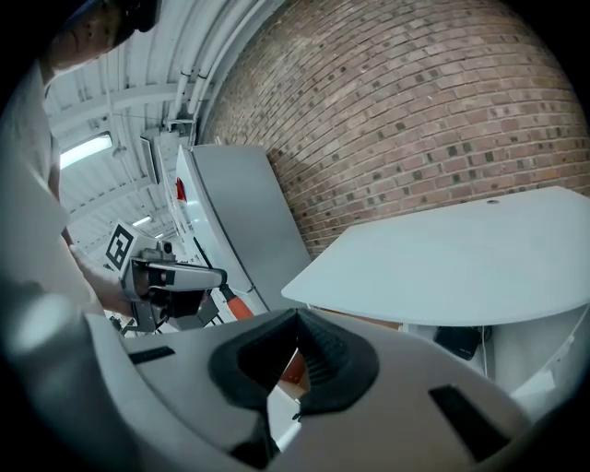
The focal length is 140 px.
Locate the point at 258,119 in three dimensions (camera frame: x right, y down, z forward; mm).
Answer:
(-304, -950, 893)

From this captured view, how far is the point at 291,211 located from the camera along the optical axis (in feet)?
3.576

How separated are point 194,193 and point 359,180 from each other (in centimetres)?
85.8

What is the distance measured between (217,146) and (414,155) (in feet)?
3.423

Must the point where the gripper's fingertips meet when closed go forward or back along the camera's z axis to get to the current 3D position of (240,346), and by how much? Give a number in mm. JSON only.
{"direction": "back", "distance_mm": 53}

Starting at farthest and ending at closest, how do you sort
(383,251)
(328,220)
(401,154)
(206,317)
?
1. (206,317)
2. (328,220)
3. (401,154)
4. (383,251)

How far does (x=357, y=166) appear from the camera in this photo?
659 millimetres

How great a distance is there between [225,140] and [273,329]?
70.77 inches

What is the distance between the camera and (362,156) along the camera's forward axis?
0.619m

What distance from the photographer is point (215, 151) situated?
65.8 cm

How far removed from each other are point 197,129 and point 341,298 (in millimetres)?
2574

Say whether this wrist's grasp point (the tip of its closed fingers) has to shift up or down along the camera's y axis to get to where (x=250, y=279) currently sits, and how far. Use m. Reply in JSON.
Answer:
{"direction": "down", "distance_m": 0.175}

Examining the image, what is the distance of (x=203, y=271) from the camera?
0.530 feet

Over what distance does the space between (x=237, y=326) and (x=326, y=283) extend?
1.145ft

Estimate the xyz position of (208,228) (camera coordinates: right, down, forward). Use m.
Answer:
(-0.445, -0.049, 0.636)

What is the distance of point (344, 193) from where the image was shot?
77.0 centimetres

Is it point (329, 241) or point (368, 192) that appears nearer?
point (368, 192)

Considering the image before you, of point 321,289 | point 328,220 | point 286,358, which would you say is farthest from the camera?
point 328,220

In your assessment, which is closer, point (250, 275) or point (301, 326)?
point (301, 326)

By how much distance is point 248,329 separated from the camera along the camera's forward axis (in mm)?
69

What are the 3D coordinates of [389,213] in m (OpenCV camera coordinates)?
(0.495, -0.131, 0.655)

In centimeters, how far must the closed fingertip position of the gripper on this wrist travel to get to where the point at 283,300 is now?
82.6

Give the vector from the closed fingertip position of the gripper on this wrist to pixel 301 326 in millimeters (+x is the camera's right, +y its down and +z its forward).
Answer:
(11, 16, -10)

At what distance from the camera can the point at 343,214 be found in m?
0.831

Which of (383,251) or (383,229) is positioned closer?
(383,251)

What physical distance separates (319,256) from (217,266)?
703mm

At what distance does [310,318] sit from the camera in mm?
88
